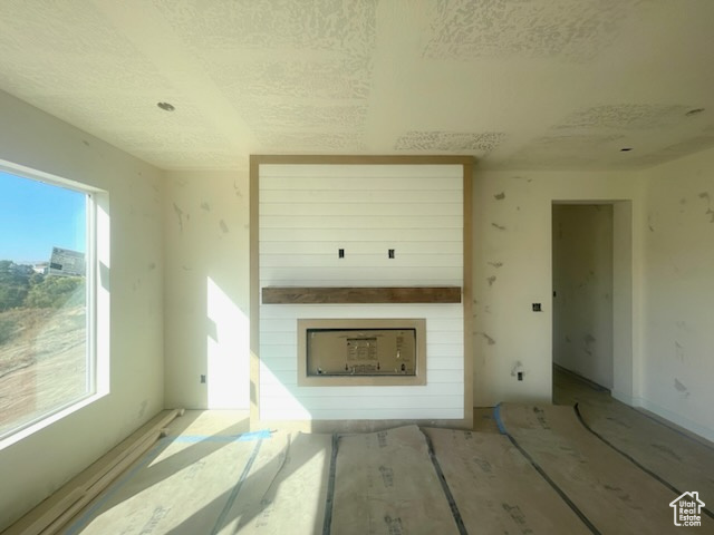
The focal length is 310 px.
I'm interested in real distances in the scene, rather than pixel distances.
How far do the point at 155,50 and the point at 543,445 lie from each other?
361cm

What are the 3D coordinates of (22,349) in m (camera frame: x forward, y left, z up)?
(1.96, 2.11, -0.52)

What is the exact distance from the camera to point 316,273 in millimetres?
2781

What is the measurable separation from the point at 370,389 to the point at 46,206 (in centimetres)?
279

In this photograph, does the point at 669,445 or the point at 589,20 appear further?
the point at 669,445

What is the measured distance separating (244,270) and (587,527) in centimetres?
319

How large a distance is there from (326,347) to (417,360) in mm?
826

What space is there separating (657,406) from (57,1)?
5.06 m

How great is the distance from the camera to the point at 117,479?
84.7 inches

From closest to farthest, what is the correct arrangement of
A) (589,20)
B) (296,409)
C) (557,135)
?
(589,20), (557,135), (296,409)

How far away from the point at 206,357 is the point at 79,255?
143 centimetres

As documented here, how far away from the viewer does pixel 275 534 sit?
1.67 meters

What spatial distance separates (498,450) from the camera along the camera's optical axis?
2439mm

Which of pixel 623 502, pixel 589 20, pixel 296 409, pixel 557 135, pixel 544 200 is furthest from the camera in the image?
pixel 544 200

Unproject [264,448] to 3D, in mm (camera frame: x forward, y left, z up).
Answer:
(2477, 737, -1452)

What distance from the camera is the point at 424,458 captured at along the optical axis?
2322mm

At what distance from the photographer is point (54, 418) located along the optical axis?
204 centimetres

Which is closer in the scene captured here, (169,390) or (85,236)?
(85,236)

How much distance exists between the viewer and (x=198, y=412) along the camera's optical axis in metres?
3.13

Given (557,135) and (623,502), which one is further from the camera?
(557,135)

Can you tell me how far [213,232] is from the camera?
321 cm

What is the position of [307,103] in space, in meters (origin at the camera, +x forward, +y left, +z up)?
(1.84, 0.30, 0.98)

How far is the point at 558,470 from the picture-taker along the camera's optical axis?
2195 mm
